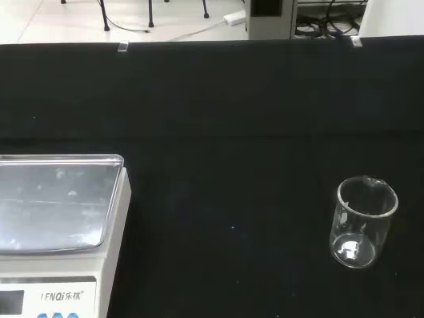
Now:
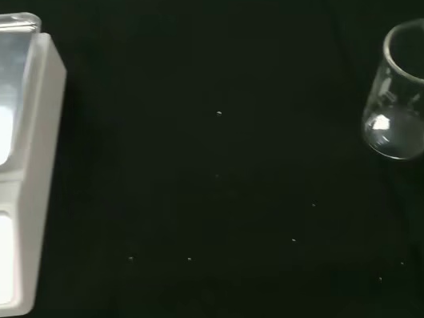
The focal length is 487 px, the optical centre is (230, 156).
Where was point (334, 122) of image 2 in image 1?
[311, 240]
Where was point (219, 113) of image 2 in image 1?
[232, 227]
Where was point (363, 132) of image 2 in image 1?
[330, 248]
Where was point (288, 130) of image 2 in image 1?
[279, 243]
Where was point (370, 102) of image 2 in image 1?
[334, 228]
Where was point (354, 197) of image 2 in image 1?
[322, 291]
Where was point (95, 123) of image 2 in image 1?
[148, 228]
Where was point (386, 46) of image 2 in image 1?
[338, 192]
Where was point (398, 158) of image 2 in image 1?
[354, 267]
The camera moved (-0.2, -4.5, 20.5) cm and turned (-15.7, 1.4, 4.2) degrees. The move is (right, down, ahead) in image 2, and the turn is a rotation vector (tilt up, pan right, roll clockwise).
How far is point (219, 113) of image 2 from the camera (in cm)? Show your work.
In image 1: (232, 227)
Lens distortion: small
Without the rotation = (232, 227) rotated by (15.7, -1.4, -4.2) degrees = (220, 93)
Parallax in y = 93 − 113 = -20 px
Pixels from centre = 93 − 156 = -63 px
Depth = (focal length × move down − pixels from centre × move ahead) / parallax = (487 × (-4.5) − (-63) × 20.5) / (-20) = (-2191.5 − (-1291.5)) / (-20) = -900 / (-20) = 45.0 cm
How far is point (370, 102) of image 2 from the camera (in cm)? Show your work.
In image 1: (334, 228)
Lens distortion: small
Without the rotation = (334, 228) rotated by (15.7, -1.4, -4.2) degrees = (322, 86)
Parallax in x = 322 − 370 = -48 px
Pixels from centre = 322 − 230 = 92 px
Depth = (focal length × move right − pixels from centre × move ahead) / parallax = (487 × (-0.2) − 92 × 20.5) / (-48) = (-97.4 − 1886) / (-48) = -1983.4 / (-48) = 41.3 cm
